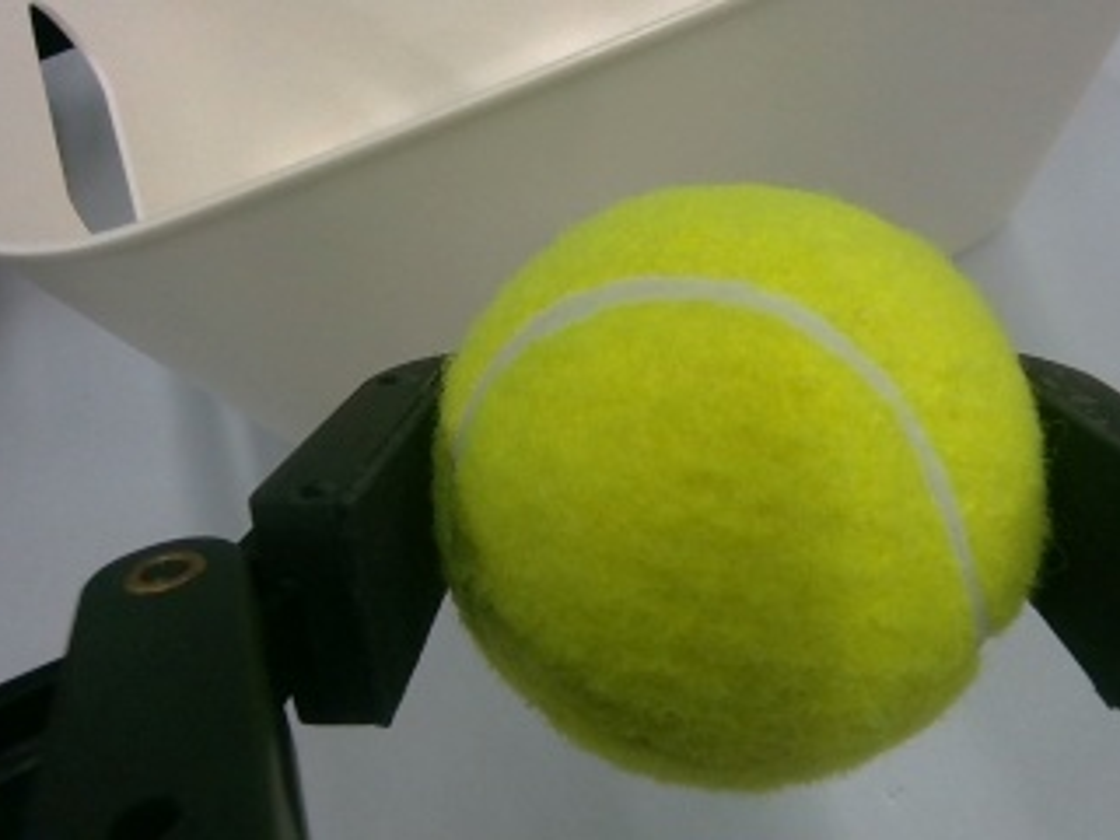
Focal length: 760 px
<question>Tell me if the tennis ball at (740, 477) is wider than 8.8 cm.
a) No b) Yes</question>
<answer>a)</answer>
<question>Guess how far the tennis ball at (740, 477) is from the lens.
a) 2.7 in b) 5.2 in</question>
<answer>a)</answer>
